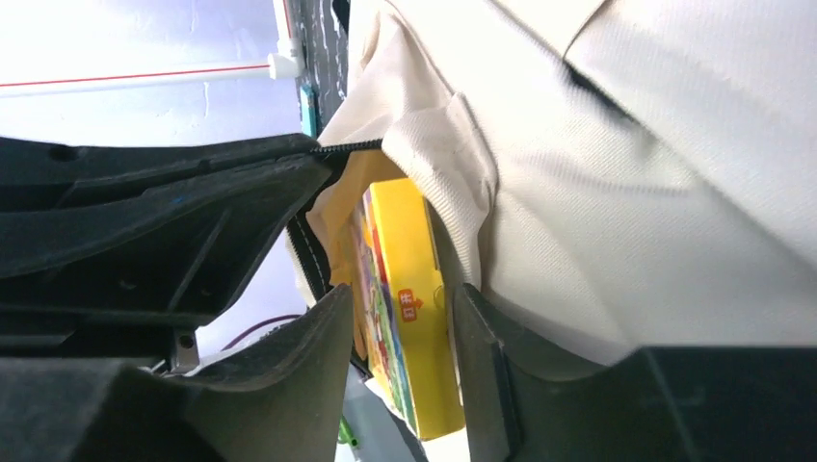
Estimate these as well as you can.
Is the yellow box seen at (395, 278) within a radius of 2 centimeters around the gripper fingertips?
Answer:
Yes.
